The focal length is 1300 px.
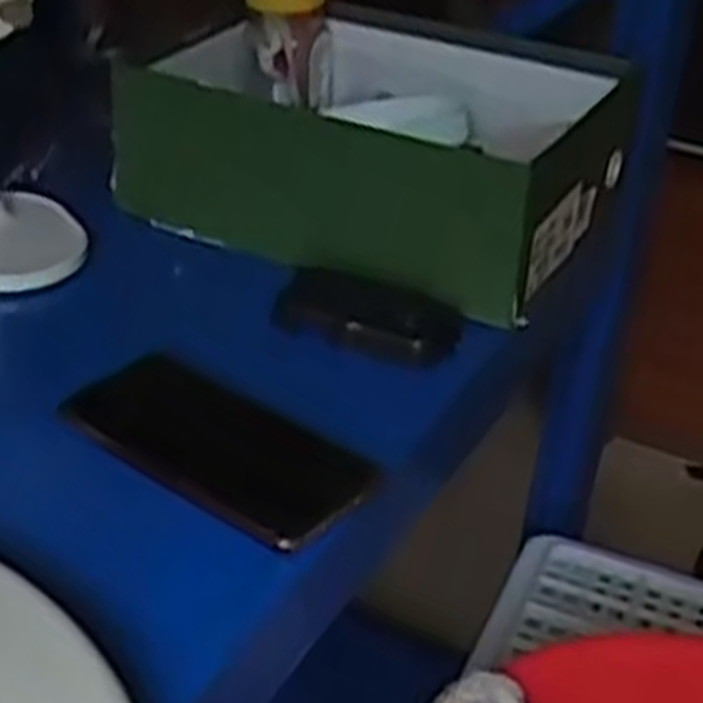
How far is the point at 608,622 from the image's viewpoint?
939 millimetres

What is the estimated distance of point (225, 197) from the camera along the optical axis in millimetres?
842

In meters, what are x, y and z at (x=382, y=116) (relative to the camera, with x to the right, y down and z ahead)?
(0.024, -0.188, 1.042)

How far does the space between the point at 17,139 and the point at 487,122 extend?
1.232ft

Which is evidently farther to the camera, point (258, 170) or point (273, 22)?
point (273, 22)

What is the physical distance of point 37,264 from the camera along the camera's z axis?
84.6 cm

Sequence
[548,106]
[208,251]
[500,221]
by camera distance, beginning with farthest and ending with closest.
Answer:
[548,106], [208,251], [500,221]

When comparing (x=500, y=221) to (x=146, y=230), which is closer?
(x=500, y=221)

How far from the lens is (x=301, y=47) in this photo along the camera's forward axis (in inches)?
39.71

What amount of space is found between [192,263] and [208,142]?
0.308 feet

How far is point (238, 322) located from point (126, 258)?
8.8cm

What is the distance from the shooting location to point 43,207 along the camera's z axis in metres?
0.887

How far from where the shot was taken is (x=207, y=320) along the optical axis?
901 millimetres

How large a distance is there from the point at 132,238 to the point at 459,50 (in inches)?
11.68

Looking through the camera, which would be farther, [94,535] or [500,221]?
[94,535]

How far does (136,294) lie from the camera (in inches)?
34.91

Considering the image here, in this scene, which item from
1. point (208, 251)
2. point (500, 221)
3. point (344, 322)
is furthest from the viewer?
point (208, 251)

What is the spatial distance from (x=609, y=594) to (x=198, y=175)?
16.70 inches

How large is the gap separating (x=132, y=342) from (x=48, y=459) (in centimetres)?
10.6

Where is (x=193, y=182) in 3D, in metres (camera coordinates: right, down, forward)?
(-0.105, -0.112, 0.858)

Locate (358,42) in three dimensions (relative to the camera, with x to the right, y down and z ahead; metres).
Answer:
(0.005, -0.236, 0.997)

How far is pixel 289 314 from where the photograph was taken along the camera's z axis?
797 millimetres

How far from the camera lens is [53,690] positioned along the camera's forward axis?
18.76 inches
